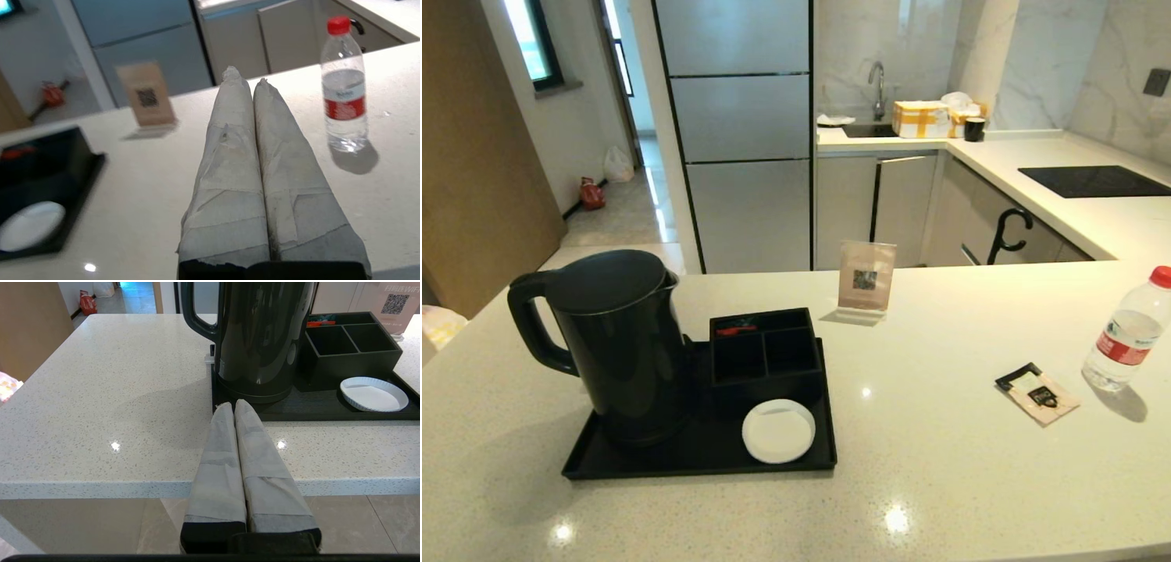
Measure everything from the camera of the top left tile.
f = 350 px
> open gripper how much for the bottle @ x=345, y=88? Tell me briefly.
Edge to edge, the bottle @ x=345, y=88 spans 6.4 centimetres.
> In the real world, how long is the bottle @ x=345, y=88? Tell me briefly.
The longest measurement of the bottle @ x=345, y=88 is around 21.5 centimetres.
